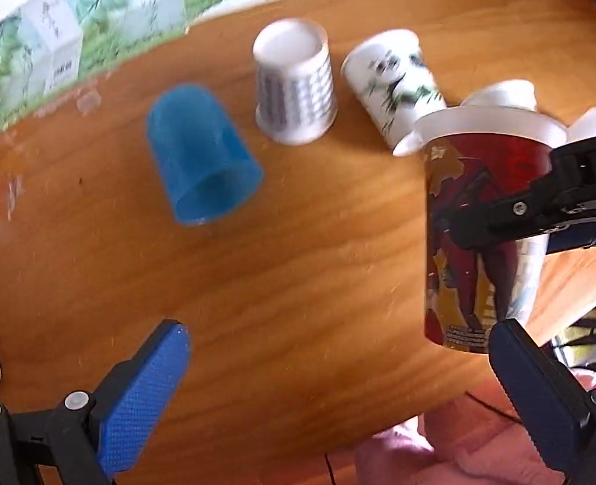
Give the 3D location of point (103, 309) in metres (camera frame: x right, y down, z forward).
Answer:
(-0.167, 0.059, 0.271)

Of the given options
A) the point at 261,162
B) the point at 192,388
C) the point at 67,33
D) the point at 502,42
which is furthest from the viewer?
the point at 67,33

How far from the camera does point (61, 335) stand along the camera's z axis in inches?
10.51

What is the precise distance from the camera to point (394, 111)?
24.8 centimetres

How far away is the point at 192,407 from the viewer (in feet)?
0.807

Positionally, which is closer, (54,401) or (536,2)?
(54,401)

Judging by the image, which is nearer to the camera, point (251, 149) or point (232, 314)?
point (232, 314)

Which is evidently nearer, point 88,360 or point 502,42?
point 88,360

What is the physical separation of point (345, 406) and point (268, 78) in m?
0.241

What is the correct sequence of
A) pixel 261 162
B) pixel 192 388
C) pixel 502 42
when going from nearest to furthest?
pixel 192 388, pixel 261 162, pixel 502 42

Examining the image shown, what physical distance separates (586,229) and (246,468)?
0.276m

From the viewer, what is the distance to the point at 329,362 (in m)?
0.249

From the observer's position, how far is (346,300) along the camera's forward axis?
26.1 centimetres

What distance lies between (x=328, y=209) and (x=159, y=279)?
14.7 cm

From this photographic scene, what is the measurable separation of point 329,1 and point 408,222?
28.3cm

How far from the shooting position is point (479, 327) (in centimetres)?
14.8

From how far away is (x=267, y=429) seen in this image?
0.239 meters

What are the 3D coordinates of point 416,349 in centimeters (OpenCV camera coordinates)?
(8.5, 8.0, 24.7)

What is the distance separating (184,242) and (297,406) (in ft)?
0.504

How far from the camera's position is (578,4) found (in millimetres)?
350

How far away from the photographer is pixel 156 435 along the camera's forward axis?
0.241 metres

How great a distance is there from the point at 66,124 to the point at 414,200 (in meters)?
0.374

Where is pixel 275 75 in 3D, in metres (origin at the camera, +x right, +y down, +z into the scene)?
(-0.017, -0.116, 0.231)
